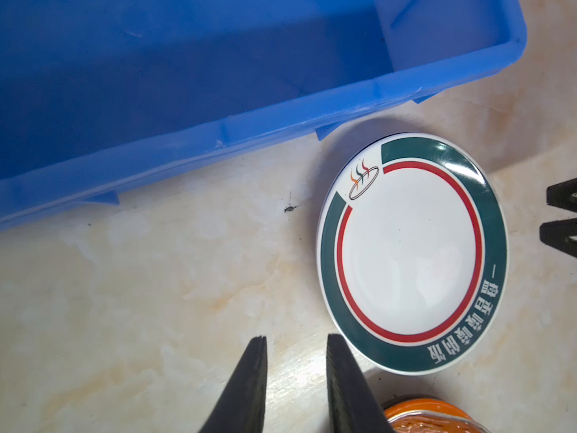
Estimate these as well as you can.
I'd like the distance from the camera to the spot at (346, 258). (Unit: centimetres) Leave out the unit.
22.3
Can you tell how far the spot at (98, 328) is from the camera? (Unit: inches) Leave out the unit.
7.4
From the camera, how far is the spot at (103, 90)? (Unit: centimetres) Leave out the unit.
18.4
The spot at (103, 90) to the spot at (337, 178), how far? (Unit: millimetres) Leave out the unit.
179
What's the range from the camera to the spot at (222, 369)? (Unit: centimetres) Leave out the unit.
20.6
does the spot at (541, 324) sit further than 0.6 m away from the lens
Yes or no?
No.
